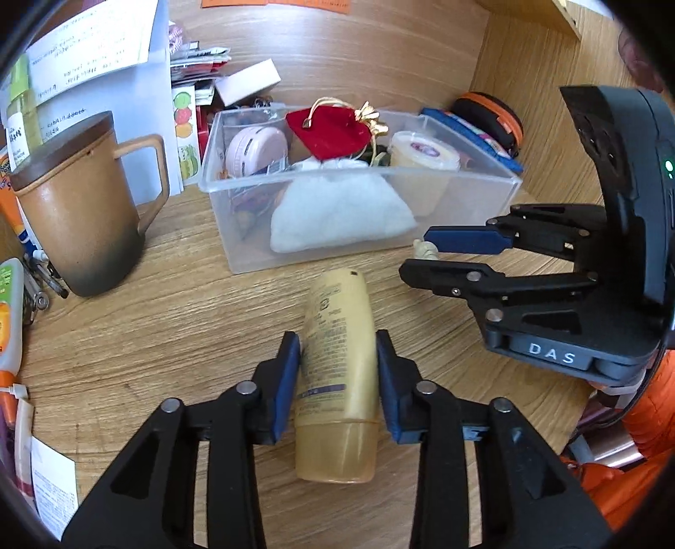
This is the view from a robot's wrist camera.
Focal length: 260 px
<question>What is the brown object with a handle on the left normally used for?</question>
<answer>Holding drinks</answer>
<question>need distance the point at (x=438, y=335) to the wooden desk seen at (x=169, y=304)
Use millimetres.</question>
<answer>178 mm</answer>
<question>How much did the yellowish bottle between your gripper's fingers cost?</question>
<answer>Can't tell from the photo</answer>
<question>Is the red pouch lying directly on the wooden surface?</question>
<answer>No, the red pouch is in the clear plastic bin.</answer>
